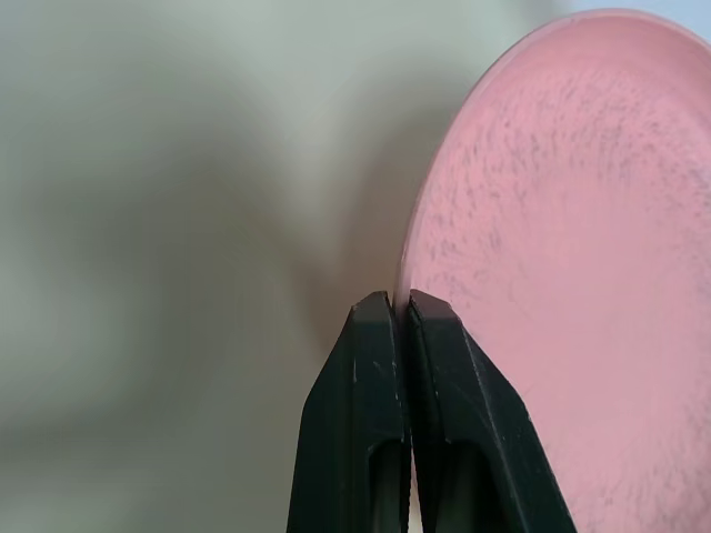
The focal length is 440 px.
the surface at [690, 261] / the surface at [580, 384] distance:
0.082 metres
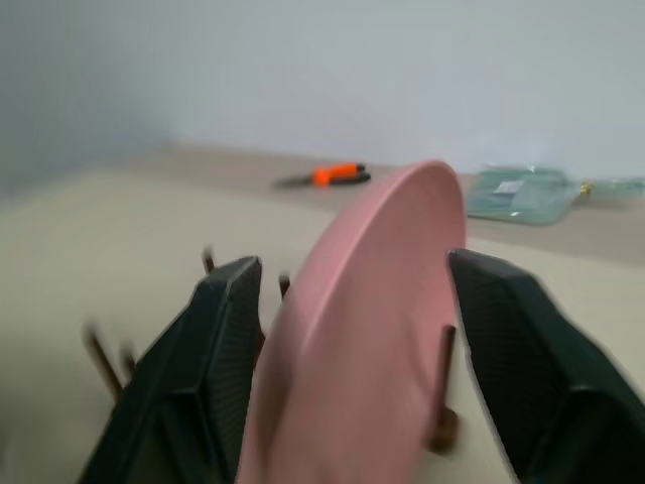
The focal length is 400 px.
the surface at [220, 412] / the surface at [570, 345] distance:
0.057 metres
